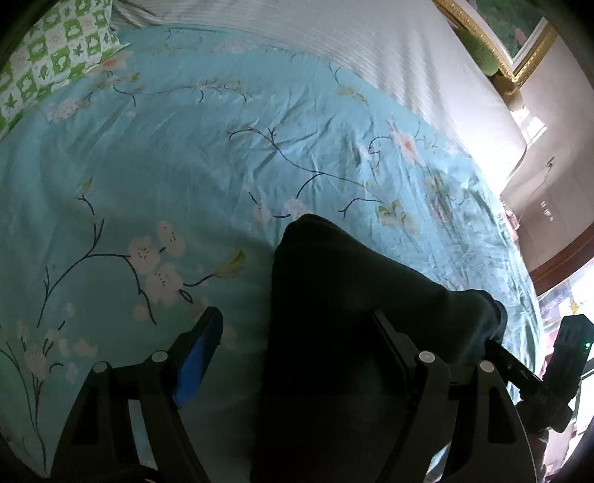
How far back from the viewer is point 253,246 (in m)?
0.17

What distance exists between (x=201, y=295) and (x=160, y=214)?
0.231 ft

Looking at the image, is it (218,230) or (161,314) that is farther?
(218,230)

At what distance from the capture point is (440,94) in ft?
1.38

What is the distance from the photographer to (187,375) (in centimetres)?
6.8

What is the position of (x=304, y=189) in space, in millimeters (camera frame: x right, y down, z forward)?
(12, -61, 227)

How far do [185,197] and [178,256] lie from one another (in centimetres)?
5.2

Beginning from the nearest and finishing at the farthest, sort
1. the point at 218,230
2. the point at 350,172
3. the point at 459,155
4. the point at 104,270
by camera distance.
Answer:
the point at 104,270 < the point at 218,230 < the point at 350,172 < the point at 459,155

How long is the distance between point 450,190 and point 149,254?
1.791ft

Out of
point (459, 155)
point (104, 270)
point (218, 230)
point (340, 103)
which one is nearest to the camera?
point (104, 270)

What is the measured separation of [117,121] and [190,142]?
0.333 ft

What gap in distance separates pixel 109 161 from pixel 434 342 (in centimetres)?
29.4

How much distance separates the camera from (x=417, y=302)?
0.425 feet

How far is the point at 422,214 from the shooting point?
0.31 m

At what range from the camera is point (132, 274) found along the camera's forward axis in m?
0.13

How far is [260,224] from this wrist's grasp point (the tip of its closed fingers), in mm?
82

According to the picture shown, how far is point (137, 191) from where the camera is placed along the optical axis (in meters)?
0.15

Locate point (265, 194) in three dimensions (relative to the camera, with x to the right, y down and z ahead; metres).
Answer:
(-0.025, -0.050, 0.202)

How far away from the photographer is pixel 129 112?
0.582 feet

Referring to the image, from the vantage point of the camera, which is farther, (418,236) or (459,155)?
(459,155)

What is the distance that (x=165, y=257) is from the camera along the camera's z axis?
141 millimetres

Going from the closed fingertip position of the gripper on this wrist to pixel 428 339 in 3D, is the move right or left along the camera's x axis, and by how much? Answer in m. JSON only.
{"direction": "right", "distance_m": 0.085}

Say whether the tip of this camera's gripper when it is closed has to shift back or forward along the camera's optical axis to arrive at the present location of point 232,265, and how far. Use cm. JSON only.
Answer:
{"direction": "forward", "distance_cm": 3.0}

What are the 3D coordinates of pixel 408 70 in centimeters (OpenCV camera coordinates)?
(28.5, -44.1, 37.8)

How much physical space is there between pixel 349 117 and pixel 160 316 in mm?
393

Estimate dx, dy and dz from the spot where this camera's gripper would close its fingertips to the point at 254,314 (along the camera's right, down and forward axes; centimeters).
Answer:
(-2.6, 0.9, 2.0)
